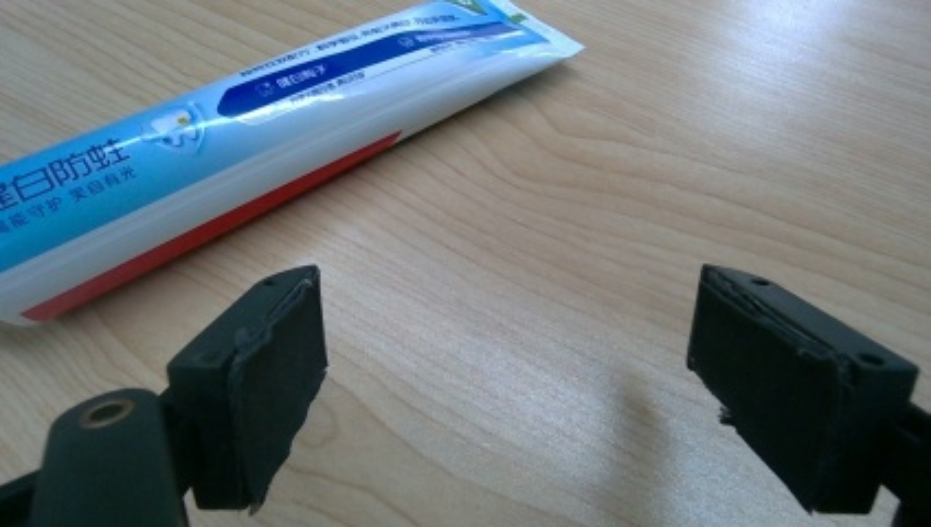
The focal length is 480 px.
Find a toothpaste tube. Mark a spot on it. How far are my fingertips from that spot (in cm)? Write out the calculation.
Where the fingertips would meet: at (502, 290), depth: about 11.2 cm
Toothpaste tube: at (115, 200), depth: about 11.6 cm
Forward = object depth - fingertip depth = 11.6 - 11.2 = 0.4 cm
Right of the fingertips: about -9.4 cm
Down from the fingertips: about -2.2 cm
Straight-line distance = sqrt(forward^2 + right^2 + down^2) = sqrt(0.4^2 + (-9.4)^2 + (-2.2)^2) = 9.7 cm
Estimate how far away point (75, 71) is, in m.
0.188
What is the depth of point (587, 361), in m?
0.124
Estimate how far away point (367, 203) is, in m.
0.151
